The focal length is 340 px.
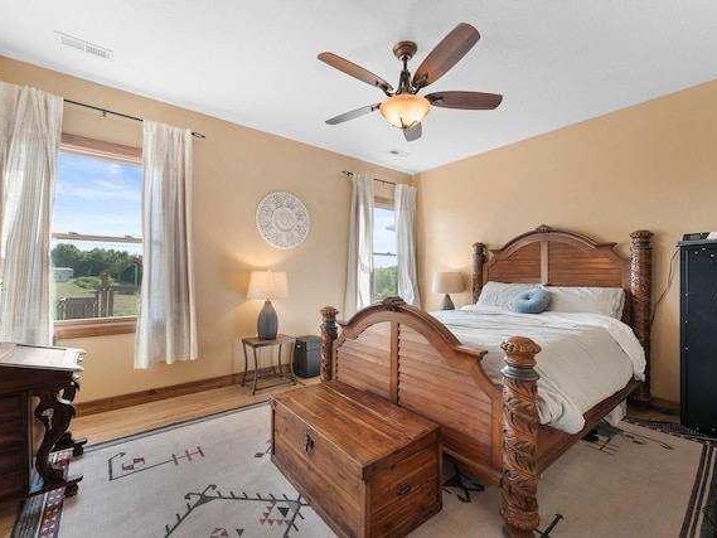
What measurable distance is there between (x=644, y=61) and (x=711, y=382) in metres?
2.47

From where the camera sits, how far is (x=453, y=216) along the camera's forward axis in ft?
16.1

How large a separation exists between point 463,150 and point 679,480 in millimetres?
3817

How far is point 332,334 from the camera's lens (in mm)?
2866

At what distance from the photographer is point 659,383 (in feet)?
10.0

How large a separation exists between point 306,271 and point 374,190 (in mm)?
1651

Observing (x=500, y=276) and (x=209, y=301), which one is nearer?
(x=209, y=301)

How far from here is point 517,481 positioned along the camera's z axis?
5.06 ft

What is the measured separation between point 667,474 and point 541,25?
2.93m

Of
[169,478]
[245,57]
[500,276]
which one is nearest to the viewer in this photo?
[169,478]

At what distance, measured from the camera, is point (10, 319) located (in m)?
2.54

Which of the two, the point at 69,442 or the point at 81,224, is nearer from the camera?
the point at 69,442

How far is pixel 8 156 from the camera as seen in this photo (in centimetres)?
257

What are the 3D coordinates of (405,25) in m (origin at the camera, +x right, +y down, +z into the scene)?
(0.31, -1.60, 2.22)

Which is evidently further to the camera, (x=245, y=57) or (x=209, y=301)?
(x=209, y=301)

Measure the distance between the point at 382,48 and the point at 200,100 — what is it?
1.88 metres

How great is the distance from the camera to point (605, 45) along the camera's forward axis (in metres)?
2.37

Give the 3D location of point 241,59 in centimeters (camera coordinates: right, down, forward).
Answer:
(-90, -161, 264)

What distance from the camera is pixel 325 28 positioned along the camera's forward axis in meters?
2.27

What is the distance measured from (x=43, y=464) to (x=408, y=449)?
1.93 metres

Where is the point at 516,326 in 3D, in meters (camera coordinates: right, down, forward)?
(1.27, 0.47, 2.69)

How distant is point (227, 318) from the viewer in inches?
145

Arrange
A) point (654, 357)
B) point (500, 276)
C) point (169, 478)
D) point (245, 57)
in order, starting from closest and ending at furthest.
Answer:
1. point (169, 478)
2. point (245, 57)
3. point (654, 357)
4. point (500, 276)
